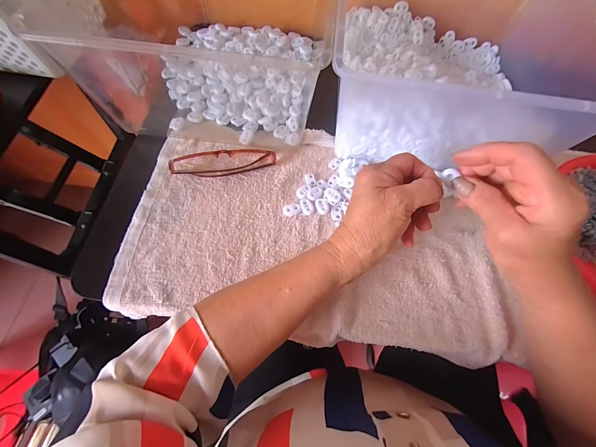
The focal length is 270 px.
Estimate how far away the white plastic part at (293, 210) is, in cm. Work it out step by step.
Edges: (282, 210), (301, 210)
True span ≈ 2.4 cm
Span in the image = 301 - 282 = 19 px
Distance from the camera = focal length × true span / span in the image = 270 × 2.4 / 19 = 34.1 cm
